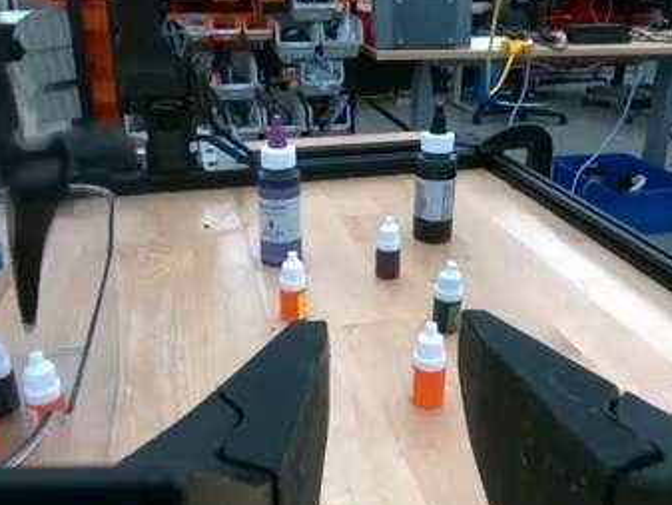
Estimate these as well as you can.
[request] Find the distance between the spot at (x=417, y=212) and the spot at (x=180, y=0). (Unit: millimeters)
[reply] 1698
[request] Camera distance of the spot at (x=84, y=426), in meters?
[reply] 0.336
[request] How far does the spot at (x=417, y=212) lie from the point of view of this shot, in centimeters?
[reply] 57.0
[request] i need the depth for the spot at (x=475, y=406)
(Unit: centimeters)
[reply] 9.7
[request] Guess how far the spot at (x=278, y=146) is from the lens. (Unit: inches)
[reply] 19.8
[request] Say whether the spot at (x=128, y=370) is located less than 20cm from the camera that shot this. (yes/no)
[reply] No
